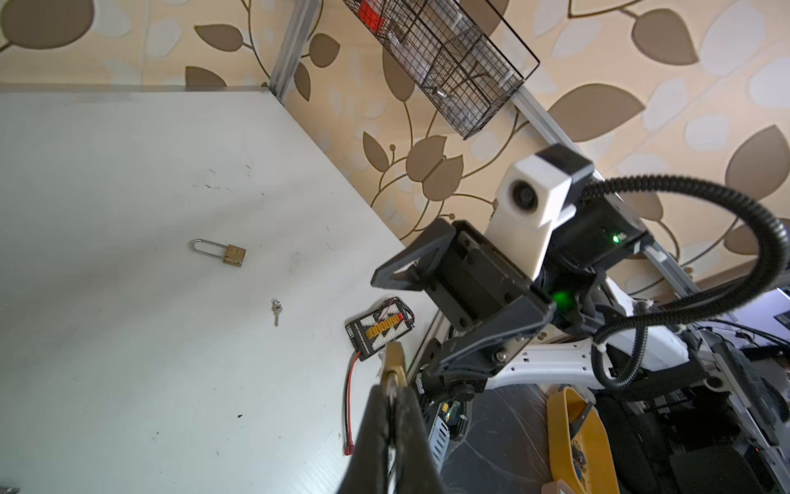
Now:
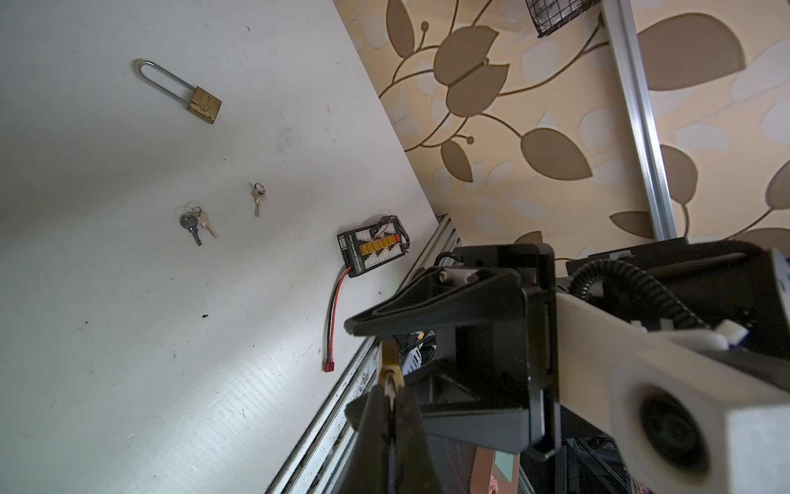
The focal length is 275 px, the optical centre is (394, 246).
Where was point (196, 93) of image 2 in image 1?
[228, 249]
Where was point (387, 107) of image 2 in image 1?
[378, 210]
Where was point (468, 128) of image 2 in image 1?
[447, 207]
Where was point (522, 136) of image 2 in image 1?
[492, 202]
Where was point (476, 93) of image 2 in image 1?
[445, 181]
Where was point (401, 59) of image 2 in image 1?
[382, 173]
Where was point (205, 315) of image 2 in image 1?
[240, 415]
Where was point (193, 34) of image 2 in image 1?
[226, 211]
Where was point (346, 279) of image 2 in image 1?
[357, 363]
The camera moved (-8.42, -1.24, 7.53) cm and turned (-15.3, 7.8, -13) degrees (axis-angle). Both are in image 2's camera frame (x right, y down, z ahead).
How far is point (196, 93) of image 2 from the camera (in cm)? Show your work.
In image 1: (228, 249)
Lens distortion: small, but non-square pixels can throw off triangulation
Depth by eye ≈ 30.5 cm
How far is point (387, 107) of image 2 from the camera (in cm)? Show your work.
In image 1: (378, 210)
Lens distortion: small, but non-square pixels can throw off triangulation
Depth by eye ≈ 67.5 cm
